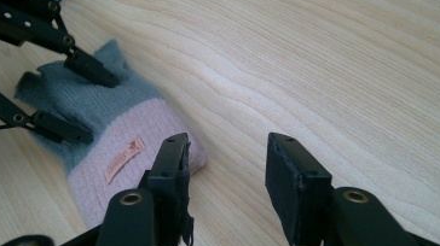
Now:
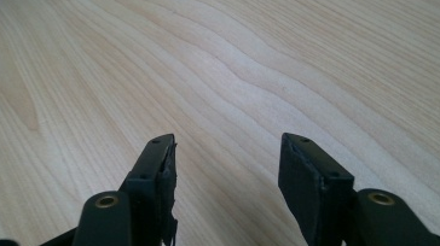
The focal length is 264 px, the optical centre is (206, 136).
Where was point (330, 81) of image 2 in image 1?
[281, 91]
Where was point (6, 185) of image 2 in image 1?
[56, 181]
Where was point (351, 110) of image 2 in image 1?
[295, 111]
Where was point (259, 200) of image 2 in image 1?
[234, 176]
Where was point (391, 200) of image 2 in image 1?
on the gripper
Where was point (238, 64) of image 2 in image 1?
[216, 83]
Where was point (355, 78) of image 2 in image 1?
[298, 88]
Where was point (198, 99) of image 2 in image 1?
[189, 110]
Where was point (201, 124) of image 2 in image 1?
[192, 128]
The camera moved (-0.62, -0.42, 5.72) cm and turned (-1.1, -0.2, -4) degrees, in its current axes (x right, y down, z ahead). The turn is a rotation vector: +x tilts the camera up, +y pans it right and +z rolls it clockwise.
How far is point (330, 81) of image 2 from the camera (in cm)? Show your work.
Same point in image 1: (281, 91)
Lens distortion: small
Without the rotation = (281, 91) rotated by (1.1, 0.2, 4) degrees = (285, 91)
Disparity in x = 285 - 330 = -45 px
Pixels from centre = 285 - 206 = 79 px
Depth = (focal length · move right - pixels from centre · move ahead) / disparity = (264 · (-0.62) - 79 · 5.72) / (-45) = (-163.68 - 451.88) / (-45) = -615.56 / (-45) = 13.7 cm
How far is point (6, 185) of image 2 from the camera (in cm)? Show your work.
Same point in image 1: (56, 181)
Lens distortion: small
Without the rotation = (56, 181) rotated by (1.1, 0.2, 4) degrees = (55, 165)
Disparity in x = 55 - 6 = 49 px
Pixels from centre = 55 - 206 = -151 px
Depth = (focal length · move right - pixels from centre · move ahead) / disparity = (264 · (-0.62) - (-151) · 5.72) / 49 = (-163.68 - (-863.72)) / 49 = 700.04 / 49 = 14.3 cm
